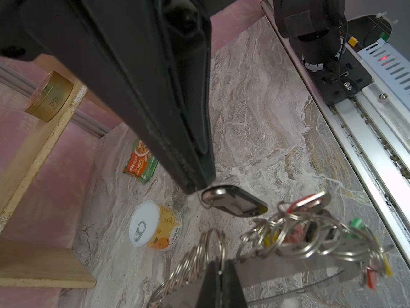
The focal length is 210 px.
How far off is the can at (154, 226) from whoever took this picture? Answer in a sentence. The z-distance from the camera to the can at (154, 226) is 0.374 m.
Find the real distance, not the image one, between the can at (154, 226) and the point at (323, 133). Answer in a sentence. The distance separating the can at (154, 226) and the point at (323, 133) is roughly 0.311 m.
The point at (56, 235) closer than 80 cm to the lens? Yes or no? Yes.
